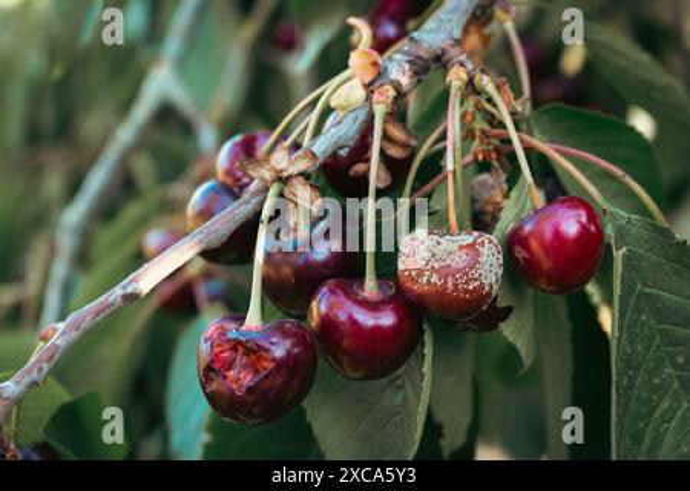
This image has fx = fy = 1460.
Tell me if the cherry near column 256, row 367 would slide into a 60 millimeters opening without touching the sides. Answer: yes
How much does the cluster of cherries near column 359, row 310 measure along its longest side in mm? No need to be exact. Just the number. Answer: 84
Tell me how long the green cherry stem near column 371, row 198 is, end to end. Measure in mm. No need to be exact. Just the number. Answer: 42
